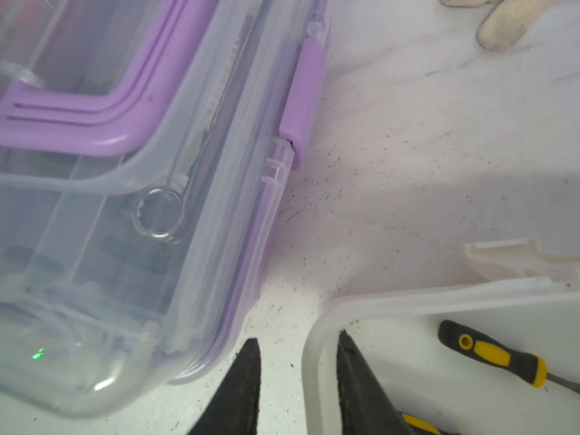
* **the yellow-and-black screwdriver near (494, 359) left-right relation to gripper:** right
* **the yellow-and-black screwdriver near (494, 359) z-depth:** 15.1 centimeters
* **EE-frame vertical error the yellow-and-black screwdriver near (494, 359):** down 5.6 centimeters
